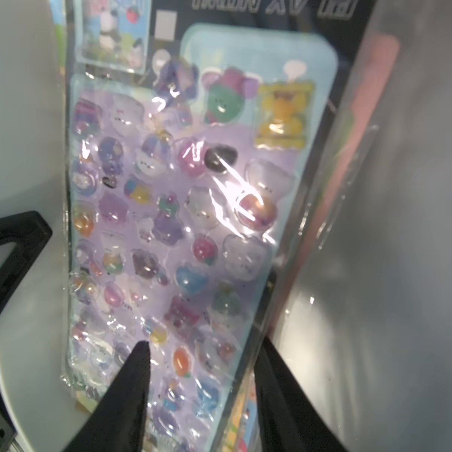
Would a gripper starting at the left edge of the image have more or less risk of hitting the white storage box at pixel (8, 136) than one at the right edge?
more

If you had to point to where the white storage box at pixel (8, 136) is, would you point right or left of centre?
left

